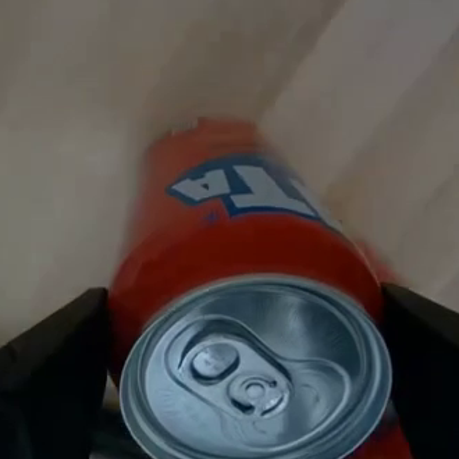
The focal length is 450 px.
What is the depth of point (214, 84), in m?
0.185
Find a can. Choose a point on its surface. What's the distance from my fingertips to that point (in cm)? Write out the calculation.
Where the fingertips would meet: at (231, 309), depth ≈ 11.0 cm
Can: at (249, 370), depth ≈ 9.3 cm
Ahead = object depth − fingertip depth = 9.3 − 11.0 = -1.7 cm
Right of the fingertips ≈ 0.2 cm
Down from the fingertips ≈ 1.0 cm
Distance = √(ahead² + right² + down²) = √((-1.7)² + 0.2² + 1.0²) = 2.0 cm
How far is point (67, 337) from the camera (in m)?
0.078
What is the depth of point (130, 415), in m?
0.097
